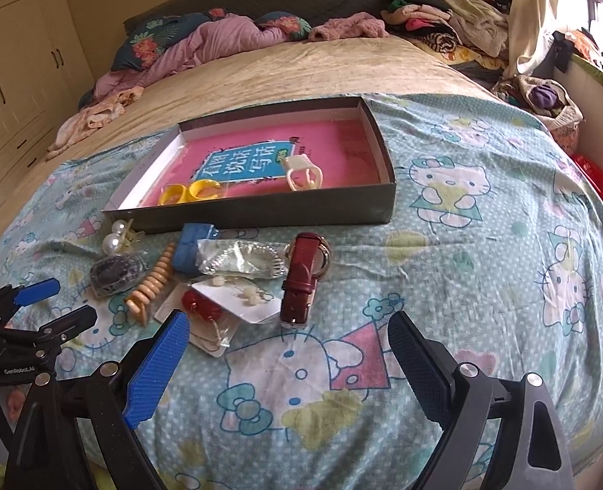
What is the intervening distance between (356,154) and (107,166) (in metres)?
0.477

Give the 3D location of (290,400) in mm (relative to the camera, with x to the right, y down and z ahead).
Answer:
(-6, 95, 143)

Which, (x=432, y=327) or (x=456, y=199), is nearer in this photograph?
(x=432, y=327)

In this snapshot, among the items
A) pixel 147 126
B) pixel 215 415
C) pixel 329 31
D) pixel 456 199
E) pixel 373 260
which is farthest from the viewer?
pixel 329 31

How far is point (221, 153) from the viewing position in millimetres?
346

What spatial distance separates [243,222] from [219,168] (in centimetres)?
12.1

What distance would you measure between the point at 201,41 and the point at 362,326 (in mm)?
1604

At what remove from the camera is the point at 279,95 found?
1.617ft

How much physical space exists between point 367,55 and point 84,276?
97.6 centimetres

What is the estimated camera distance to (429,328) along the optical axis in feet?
0.506

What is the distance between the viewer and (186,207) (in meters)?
0.217

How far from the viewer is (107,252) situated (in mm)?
214

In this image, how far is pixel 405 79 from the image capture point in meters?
0.517

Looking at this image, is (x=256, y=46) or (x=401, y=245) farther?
(x=256, y=46)

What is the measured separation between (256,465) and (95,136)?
100.7 centimetres

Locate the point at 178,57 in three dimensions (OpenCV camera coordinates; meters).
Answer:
(-0.676, -1.048, 1.101)

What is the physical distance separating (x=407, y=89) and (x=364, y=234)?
17.24 inches

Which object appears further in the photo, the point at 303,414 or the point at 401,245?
the point at 401,245

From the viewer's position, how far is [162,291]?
8.16 inches

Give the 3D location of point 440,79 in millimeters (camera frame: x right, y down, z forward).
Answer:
(359, -414, 511)

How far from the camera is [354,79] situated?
1.770ft

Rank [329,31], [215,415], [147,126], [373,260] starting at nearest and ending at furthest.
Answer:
[215,415], [373,260], [147,126], [329,31]

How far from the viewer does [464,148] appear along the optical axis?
26.8 cm
